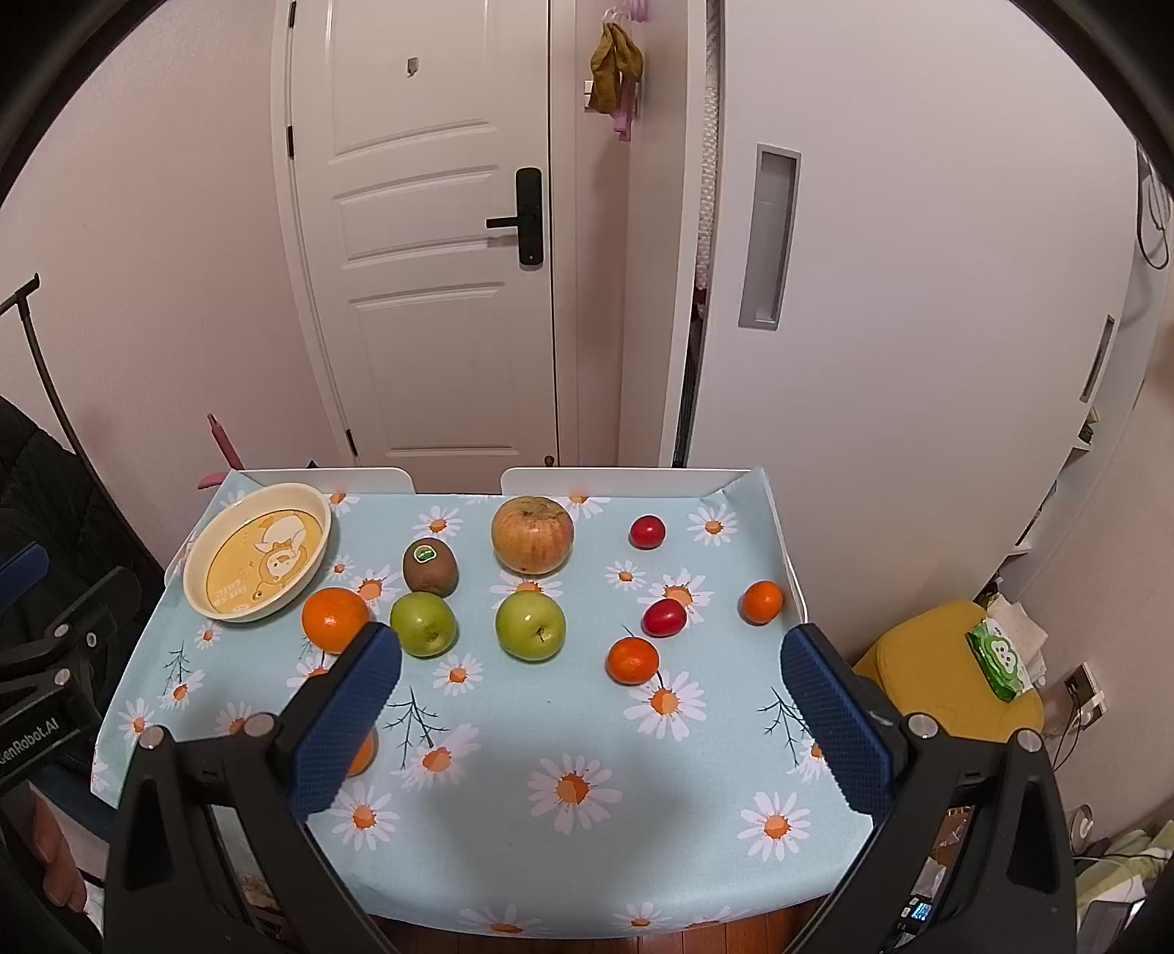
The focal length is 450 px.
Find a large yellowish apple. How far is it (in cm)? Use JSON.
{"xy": [532, 531], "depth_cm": 36.9}
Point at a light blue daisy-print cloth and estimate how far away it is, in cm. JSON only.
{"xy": [548, 800], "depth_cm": 25.3}
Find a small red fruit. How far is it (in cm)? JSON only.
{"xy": [666, 617], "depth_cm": 34.5}
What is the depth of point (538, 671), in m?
0.332
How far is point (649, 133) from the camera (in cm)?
47.7
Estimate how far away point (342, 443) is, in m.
1.454
